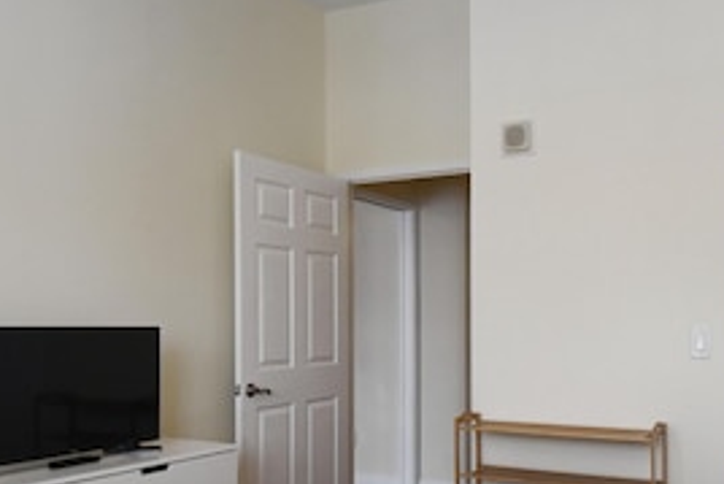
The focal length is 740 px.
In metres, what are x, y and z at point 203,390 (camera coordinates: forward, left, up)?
(3.54, 0.72, -0.72)

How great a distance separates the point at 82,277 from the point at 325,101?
6.20 feet

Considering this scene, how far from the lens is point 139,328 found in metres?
2.93

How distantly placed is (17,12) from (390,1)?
77.5 inches

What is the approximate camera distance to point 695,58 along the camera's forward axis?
9.21 feet

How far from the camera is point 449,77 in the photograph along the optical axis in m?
3.96

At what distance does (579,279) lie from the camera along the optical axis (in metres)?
2.95

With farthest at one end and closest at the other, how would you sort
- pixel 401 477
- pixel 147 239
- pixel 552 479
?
pixel 401 477, pixel 147 239, pixel 552 479

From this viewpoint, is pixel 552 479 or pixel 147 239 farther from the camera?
pixel 147 239

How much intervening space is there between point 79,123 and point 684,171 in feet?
7.74

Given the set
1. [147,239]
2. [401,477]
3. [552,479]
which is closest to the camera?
[552,479]

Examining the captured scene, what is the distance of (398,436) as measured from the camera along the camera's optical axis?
502cm

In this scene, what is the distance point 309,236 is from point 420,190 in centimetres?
143

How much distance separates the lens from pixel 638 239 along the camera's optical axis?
2.84 meters

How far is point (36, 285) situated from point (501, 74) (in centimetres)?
203

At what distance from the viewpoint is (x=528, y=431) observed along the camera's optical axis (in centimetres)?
288

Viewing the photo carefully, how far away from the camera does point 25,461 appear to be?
2.45 m

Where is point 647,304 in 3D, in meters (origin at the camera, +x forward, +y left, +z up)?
(2.79, -1.13, -0.25)

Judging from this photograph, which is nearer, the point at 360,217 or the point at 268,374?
the point at 268,374

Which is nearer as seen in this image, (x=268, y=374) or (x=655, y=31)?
(x=655, y=31)

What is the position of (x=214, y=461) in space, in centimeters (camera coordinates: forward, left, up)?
(285, 55, -85)

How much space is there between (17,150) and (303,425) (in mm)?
1779

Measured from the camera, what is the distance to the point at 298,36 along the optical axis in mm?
4280
